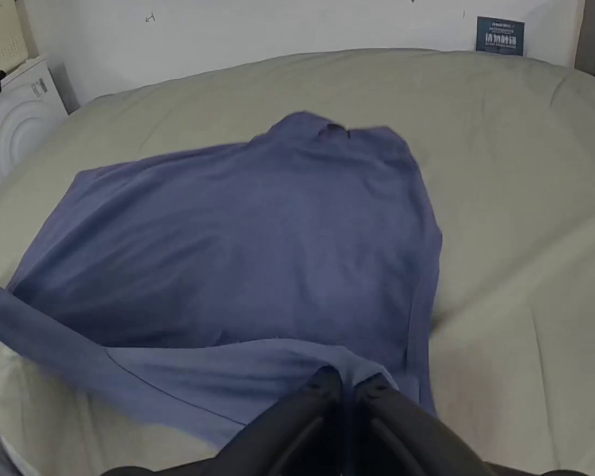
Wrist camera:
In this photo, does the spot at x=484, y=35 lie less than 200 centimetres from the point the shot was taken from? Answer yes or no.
Yes.
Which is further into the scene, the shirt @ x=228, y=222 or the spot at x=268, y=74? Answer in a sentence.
Depth comparison of the shirt @ x=228, y=222 and the spot at x=268, y=74: the farther is the spot at x=268, y=74.
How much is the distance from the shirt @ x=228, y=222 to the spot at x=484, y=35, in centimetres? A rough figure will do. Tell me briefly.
Straight-line distance, the shirt @ x=228, y=222 to the spot at x=484, y=35: 103 centimetres.
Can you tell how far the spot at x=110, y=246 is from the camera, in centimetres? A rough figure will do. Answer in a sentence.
The distance from the camera to the spot at x=110, y=246 is 38 centimetres.
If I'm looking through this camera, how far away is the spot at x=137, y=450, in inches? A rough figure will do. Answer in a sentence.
The distance from the camera to the spot at x=137, y=450 is 8 inches.
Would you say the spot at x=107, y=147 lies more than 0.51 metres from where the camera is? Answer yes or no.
Yes.
